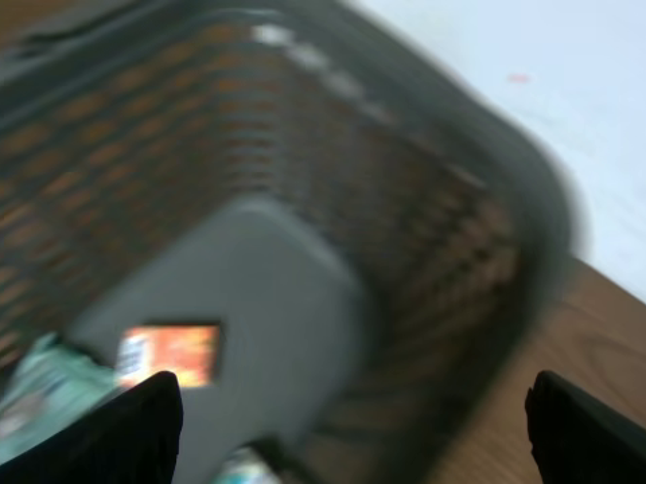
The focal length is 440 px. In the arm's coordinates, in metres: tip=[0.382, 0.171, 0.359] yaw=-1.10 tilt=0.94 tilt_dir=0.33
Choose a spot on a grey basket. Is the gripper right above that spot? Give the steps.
Grey basket: pixel (176, 123)
Spot straight below the gripper: (275, 444)
Offset right in the image ≈ -0.102 m
Offset up in the image ≈ 0.223 m
Image right, in the arm's axes = (cos(yaw), sin(yaw)) = (cos(-1.10), sin(-1.10)) = (0.454, -0.891)
Image up, in the arm's axes = (-sin(yaw), cos(yaw)) = (0.891, 0.454)
Move = offset right × image right + offset up × image up = -0.102 × (0.454, -0.891) + 0.223 × (0.891, 0.454) = (0.152, 0.192) m
Target = tip + move = (0.382, 0.171) + (0.152, 0.192) = (0.534, 0.363) m
Length of the move = √(0.152² + 0.192²) = 0.245 m
Lined up (within 0.02 m)? 0.245 ≥ 0.02, so no
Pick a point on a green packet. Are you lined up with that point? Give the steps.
Green packet: pixel (59, 383)
Spot straight below the gripper: (275, 444)
Offset right in the image ≈ -0.178 m
Offset up in the image ≈ 0.040 m
Image right, in the arm's axes = (cos(yaw), sin(yaw)) = (cos(-1.10), sin(-1.10)) = (0.454, -0.891)
Image up, in the arm's axes = (-sin(yaw), cos(yaw)) = (0.891, 0.454)
Move = offset right × image right + offset up × image up = -0.178 × (0.454, -0.891) + 0.040 × (0.891, 0.454) = (-0.045, 0.177) m
Target = tip + move = (0.382, 0.171) + (-0.045, 0.177) = (0.337, 0.348) m
Length of the move = √((-0.045)² + 0.177²) = 0.183 m
Lined up (within 0.02 m)? 0.183 ≥ 0.02, so no
